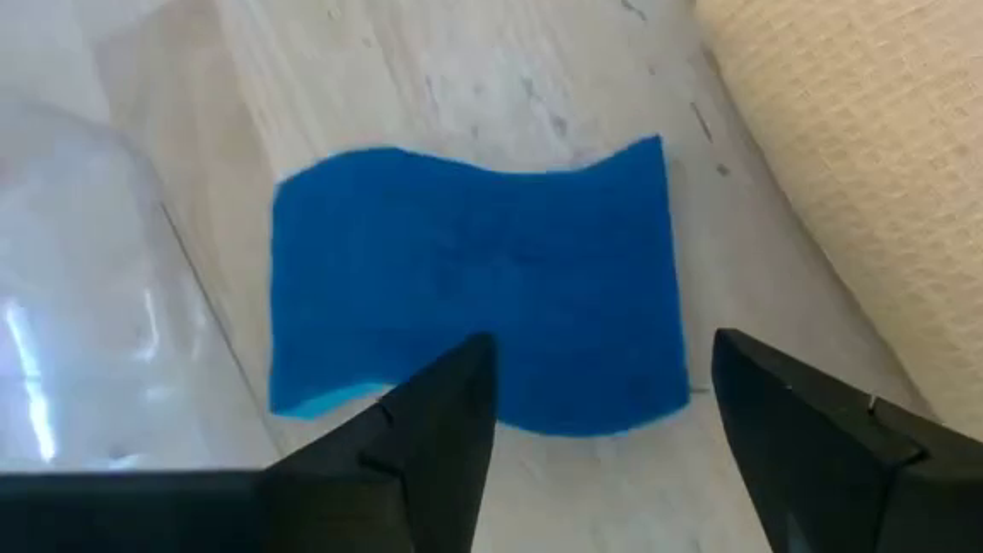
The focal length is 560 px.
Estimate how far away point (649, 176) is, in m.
0.14
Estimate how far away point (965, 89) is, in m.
0.11
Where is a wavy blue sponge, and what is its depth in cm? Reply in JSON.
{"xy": [434, 248], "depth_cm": 14.8}
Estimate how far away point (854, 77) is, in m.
0.11
